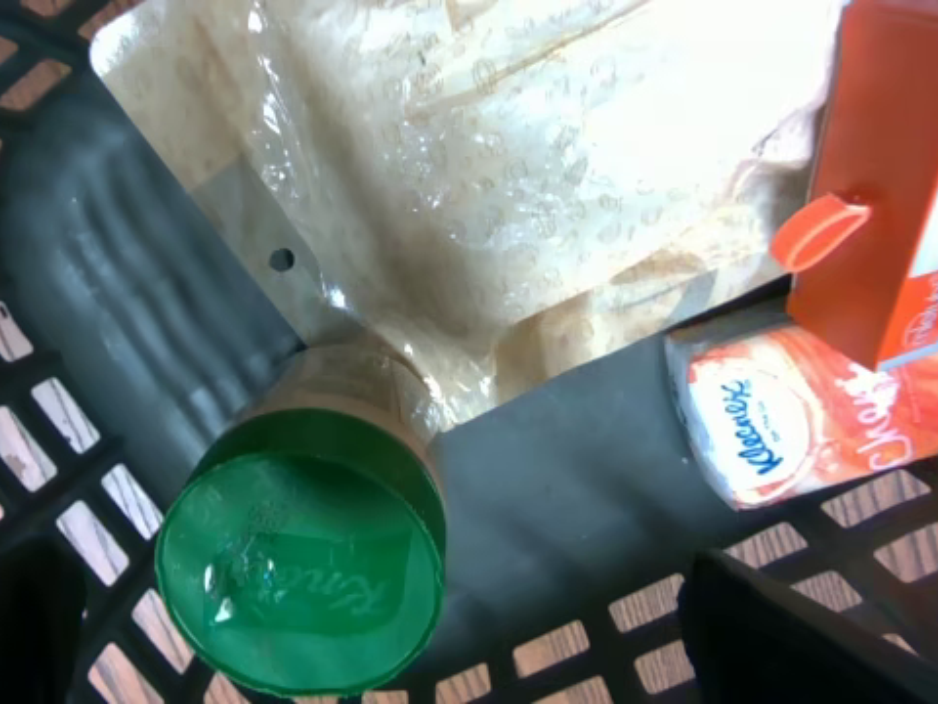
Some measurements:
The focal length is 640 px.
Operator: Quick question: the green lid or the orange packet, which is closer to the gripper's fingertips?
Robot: the green lid
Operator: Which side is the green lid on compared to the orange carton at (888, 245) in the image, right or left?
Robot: left
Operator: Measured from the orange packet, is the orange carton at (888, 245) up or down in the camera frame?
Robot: up
